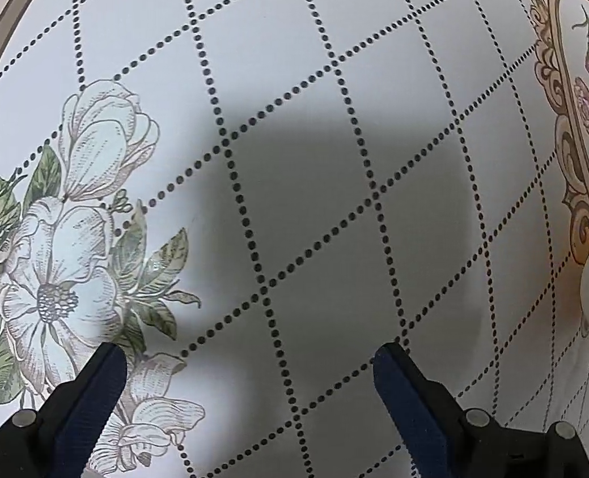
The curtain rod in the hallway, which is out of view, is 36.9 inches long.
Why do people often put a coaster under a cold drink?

A coaster catches the moisture that drips off the glass and keeps it from marking the table.

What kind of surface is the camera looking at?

It is a pale surface with dotted lines forming diamonds and printed flowers.

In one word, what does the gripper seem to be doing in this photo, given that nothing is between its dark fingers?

Hovering

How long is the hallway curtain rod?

36.9 inches

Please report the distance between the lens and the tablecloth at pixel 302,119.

The tablecloth at pixel 302,119 sits about 18.0 centimetres away.

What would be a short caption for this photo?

Gripper above a patterned covering

